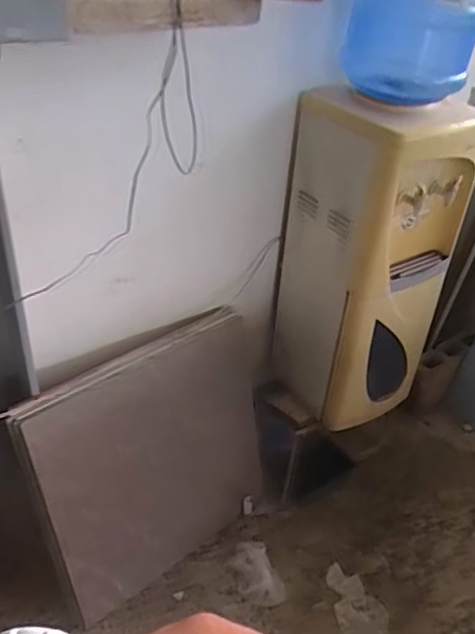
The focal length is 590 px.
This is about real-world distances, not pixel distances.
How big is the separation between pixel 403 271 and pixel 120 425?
27.84 inches

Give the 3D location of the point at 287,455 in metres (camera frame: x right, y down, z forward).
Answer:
(0.141, 0.391, 1.660)

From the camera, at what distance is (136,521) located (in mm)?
1340

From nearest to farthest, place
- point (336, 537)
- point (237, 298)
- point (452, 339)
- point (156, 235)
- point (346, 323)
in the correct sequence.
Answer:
point (156, 235) < point (346, 323) < point (237, 298) < point (336, 537) < point (452, 339)

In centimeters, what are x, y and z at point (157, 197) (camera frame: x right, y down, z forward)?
(-14.2, -21.1, 103.8)

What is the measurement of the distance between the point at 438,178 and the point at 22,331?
0.868 metres

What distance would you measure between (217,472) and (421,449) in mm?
717

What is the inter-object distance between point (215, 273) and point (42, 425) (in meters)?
0.507

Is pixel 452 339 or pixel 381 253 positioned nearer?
pixel 381 253

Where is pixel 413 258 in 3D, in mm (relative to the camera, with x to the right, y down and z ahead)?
(393, -131, 1314)

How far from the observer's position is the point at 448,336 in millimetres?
1980

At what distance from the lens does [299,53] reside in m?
1.085

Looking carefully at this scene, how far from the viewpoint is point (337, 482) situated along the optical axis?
171.5cm

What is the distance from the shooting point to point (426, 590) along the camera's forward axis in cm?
152.3

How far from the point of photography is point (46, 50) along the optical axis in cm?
71.0

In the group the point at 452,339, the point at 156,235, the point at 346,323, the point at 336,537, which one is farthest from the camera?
the point at 452,339

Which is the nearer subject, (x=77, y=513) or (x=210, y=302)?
(x=77, y=513)

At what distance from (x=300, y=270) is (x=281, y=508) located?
0.681 metres

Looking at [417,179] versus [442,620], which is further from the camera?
[442,620]

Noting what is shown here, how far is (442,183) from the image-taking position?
3.936 ft

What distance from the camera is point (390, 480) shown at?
1.751m

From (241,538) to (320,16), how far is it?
1270 mm

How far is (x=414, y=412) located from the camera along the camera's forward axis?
193.5cm
